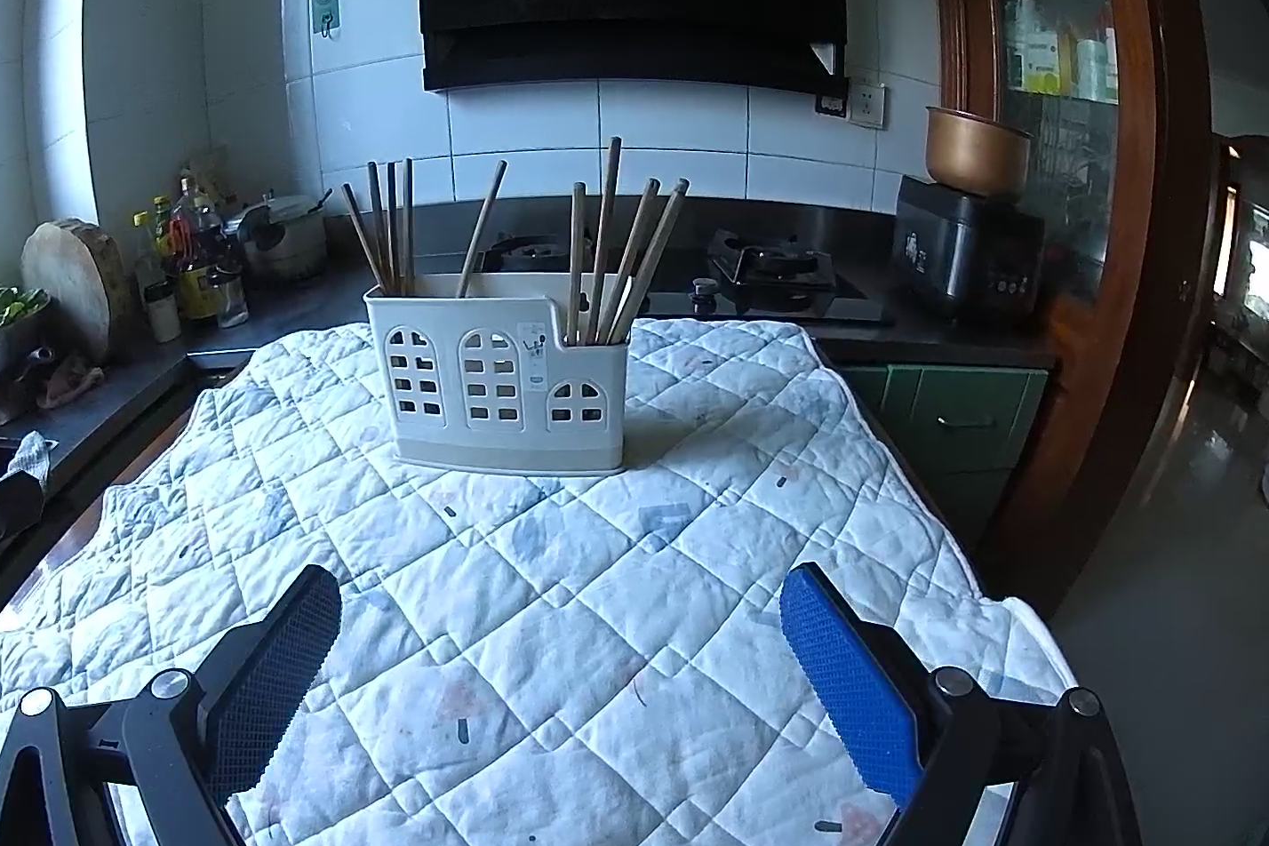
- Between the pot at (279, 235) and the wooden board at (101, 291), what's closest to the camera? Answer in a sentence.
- The wooden board is closest.
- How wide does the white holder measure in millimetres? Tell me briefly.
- About 186 mm.
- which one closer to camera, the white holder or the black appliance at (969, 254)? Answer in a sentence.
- The white holder is closest.
